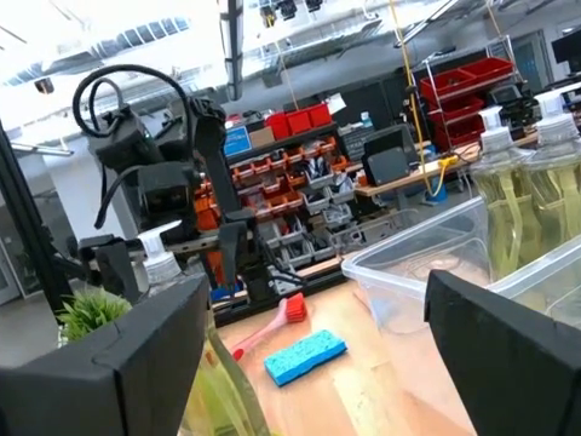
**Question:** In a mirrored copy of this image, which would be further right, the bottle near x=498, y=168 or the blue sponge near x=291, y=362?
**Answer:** the blue sponge

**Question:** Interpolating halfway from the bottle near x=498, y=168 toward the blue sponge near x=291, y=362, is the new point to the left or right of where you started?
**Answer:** left

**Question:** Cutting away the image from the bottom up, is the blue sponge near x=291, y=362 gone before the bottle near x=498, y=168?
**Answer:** yes

